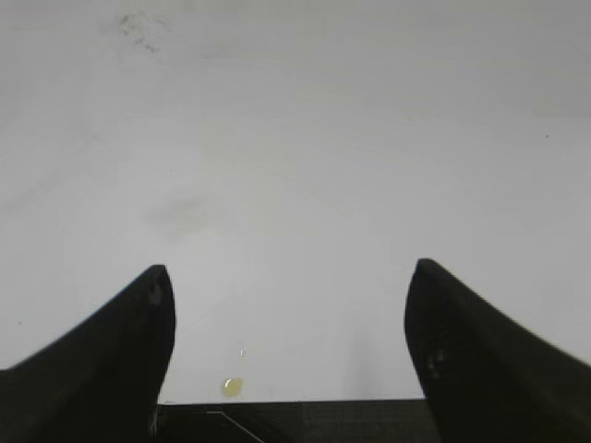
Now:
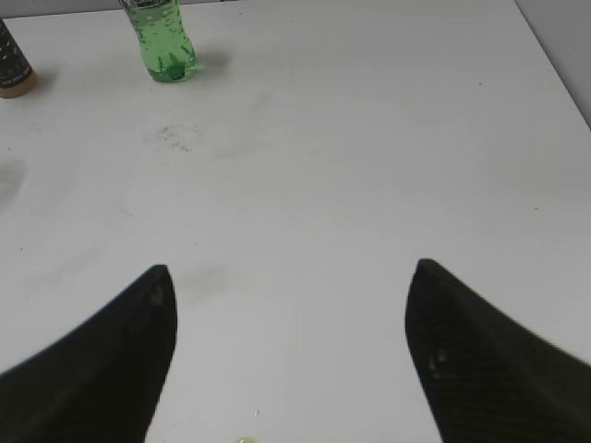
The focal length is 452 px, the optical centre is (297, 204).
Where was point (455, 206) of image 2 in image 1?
[460, 132]
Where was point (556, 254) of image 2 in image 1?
[560, 191]
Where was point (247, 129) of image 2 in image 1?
[225, 23]
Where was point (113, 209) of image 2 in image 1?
[74, 126]
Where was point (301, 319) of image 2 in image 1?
[288, 259]
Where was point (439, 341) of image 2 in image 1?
on the gripper
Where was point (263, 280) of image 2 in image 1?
[247, 215]
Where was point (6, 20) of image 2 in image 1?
out of view
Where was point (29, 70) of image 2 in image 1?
out of view
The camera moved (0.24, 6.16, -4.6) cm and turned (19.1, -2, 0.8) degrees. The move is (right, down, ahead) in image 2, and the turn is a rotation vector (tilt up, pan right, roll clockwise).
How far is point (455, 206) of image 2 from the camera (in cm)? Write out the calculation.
In image 1: (460, 132)
Lens distortion: small
With the camera's turn undone = (460, 132) rotated by (-19.1, 2, -0.8) degrees = (479, 282)
Disparity in y = 282 - 206 = 76 px
Pixels from centre = 282 - 204 = 78 px
Depth = (focal length * move down - pixels from centre * move ahead) / disparity = (452 * 6.16 - 78 * (-4.6)) / 76 = (2784.32 - (-358.8)) / 76 = 3143.12 / 76 = 41.4 cm
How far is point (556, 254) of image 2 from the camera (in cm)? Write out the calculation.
In image 1: (560, 191)
Lens distortion: small
With the camera's turn undone = (560, 191) rotated by (-19.1, 2, -0.8) degrees = (596, 343)
Disparity in y = 343 - 254 = 89 px
Pixels from centre = 343 - 204 = 139 px
Depth = (focal length * move down - pixels from centre * move ahead) / disparity = (452 * 6.16 - 139 * (-4.6)) / 89 = (2784.32 - (-639.4)) / 89 = 3423.72 / 89 = 38.5 cm
